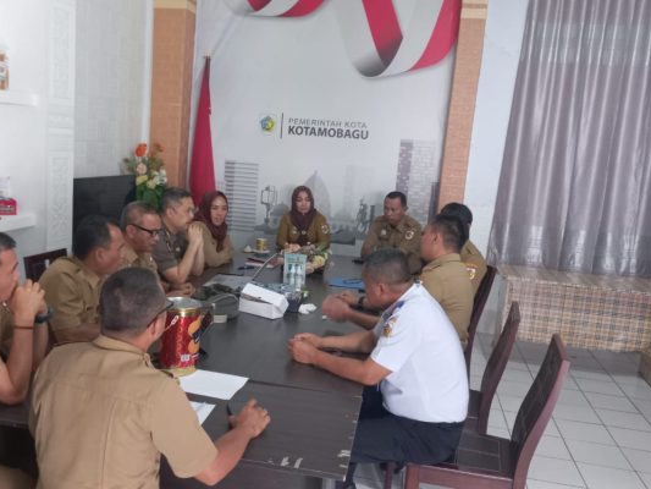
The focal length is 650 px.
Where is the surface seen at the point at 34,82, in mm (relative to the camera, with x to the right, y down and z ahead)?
(-1670, -932, 3635)

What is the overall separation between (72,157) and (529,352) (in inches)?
142

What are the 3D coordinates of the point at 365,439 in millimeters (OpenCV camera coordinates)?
(135, 661, 2235)

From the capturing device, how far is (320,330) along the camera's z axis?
2630mm

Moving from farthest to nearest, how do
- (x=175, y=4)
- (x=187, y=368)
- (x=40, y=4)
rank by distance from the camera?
(x=175, y=4) → (x=40, y=4) → (x=187, y=368)

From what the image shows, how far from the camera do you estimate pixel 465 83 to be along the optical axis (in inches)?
203

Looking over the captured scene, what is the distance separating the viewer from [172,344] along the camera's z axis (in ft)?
6.45

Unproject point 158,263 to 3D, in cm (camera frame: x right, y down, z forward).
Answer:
(-86, 10, 332)

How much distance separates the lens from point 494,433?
3.54 m

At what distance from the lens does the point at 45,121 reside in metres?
3.67

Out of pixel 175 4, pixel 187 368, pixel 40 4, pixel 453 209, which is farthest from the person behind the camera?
pixel 175 4

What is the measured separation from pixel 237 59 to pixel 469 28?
190 centimetres

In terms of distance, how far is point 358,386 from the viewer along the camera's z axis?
2062 mm

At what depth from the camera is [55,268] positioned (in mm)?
2333

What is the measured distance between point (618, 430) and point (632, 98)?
261cm

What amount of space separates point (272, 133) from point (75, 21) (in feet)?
6.64

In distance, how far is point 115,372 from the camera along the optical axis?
137 cm

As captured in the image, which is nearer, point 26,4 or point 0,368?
point 0,368

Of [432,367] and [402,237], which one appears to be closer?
[432,367]

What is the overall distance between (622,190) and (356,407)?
411 centimetres

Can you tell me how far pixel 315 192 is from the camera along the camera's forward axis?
5617 millimetres

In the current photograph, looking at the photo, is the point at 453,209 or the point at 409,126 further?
the point at 409,126

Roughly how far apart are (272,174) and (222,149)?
50 centimetres
